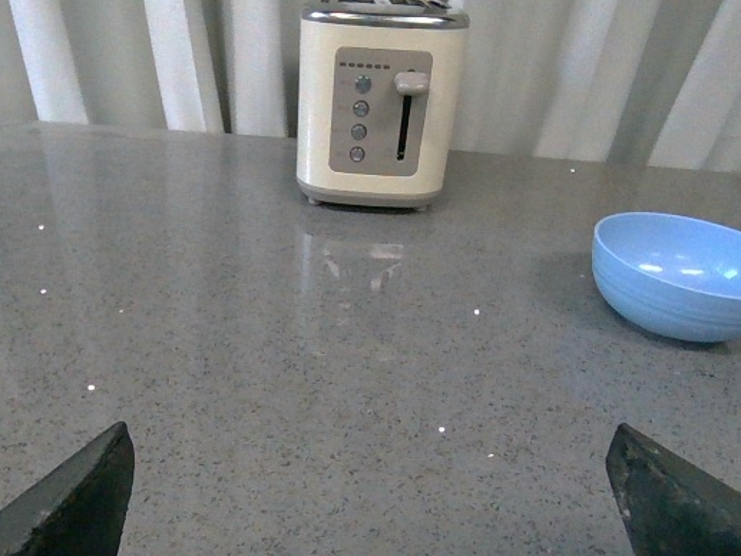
How much more must the gripper move forward for its fingers to be level with the blue bowl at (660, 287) in m? No need to be exact. Number only.
=> 0.24
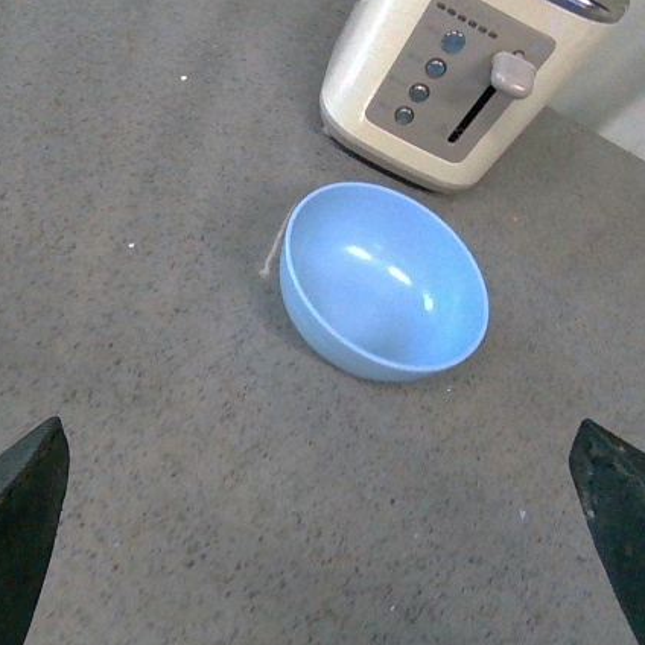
How much more must the gripper move forward for its fingers to be level with the blue bowl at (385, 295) in m? No need to be exact. Number only.
=> 0.28
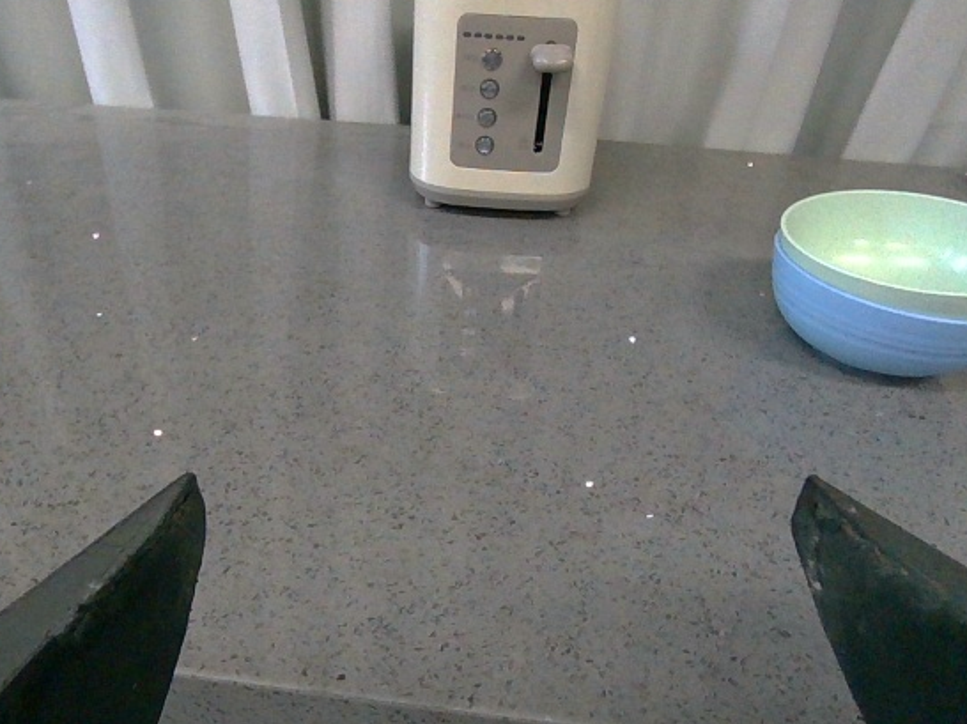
How much more must the gripper move forward for its fingers to be level with the blue bowl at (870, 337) in m? No need to be exact. Number only.
=> 0.24
